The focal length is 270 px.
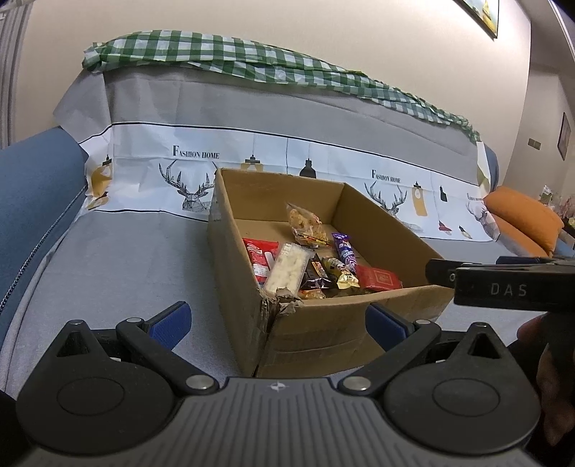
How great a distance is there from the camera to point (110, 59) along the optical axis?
446 mm

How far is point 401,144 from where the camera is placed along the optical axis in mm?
863

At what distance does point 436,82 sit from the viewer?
935 mm

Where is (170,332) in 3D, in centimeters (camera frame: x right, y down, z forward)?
(-4.9, 4.1, 10.9)

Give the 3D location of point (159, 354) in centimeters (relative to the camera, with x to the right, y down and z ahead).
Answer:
(-3.6, 3.4, 6.9)

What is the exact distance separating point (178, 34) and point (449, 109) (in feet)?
3.99

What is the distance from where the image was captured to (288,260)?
1.224ft

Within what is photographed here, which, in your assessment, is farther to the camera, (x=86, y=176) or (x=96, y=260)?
(x=86, y=176)

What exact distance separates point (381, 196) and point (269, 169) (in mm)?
388

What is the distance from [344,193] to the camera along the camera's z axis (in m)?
0.56

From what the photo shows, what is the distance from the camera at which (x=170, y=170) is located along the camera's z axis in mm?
631

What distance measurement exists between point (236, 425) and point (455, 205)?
1.23 m

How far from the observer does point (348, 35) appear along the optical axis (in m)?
0.75

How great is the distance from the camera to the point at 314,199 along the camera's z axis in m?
0.56

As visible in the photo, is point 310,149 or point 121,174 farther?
point 310,149

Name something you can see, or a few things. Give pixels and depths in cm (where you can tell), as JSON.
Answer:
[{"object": "orange cushion", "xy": [521, 216]}, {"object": "grey cover", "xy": [118, 252], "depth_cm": 39.0}, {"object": "cardboard box", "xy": [323, 323], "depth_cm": 22.2}]

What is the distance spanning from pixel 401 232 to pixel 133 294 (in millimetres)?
427

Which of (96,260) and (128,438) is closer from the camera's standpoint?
(128,438)
